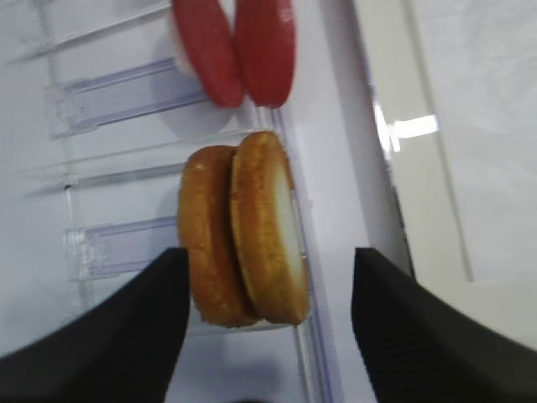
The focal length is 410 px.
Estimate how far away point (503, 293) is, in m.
0.23
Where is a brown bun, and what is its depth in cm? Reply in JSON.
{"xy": [263, 218], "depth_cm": 16.7}
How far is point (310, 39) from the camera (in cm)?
26.6
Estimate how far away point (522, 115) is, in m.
0.23
